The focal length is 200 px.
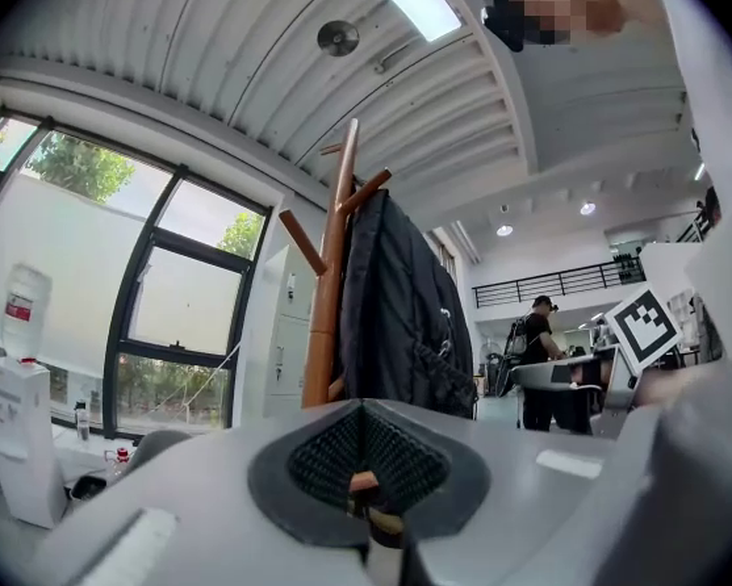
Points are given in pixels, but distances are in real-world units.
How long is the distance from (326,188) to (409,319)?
2.251 m

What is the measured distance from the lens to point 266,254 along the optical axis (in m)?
1.572

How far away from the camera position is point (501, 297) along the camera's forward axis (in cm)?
667.3

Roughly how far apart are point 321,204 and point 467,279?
6697 mm

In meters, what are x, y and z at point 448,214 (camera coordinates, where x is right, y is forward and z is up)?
(0.900, 2.018, 0.864)

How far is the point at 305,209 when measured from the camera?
195.3cm

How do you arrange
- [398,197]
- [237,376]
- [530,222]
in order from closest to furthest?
[237,376], [398,197], [530,222]

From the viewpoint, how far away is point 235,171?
1417mm

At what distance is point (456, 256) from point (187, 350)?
781.2 centimetres

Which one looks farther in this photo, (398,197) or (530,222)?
(530,222)

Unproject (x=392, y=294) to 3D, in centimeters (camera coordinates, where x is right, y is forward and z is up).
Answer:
(3.0, 22.5, -0.2)

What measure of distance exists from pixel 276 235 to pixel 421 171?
5.065ft

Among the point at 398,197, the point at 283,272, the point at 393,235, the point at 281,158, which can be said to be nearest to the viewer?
the point at 393,235

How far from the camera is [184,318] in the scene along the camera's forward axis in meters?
1.195

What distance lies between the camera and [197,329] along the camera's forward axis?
1.262 metres

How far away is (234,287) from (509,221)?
8188 mm

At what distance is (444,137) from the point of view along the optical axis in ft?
4.719

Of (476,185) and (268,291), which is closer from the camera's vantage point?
(268,291)

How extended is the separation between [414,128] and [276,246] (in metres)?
1.553

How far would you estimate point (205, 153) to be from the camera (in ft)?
3.877

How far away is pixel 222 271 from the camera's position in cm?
148.2

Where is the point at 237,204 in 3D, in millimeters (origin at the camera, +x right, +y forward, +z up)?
(-1259, 1680, 888)

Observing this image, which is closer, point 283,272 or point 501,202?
point 283,272
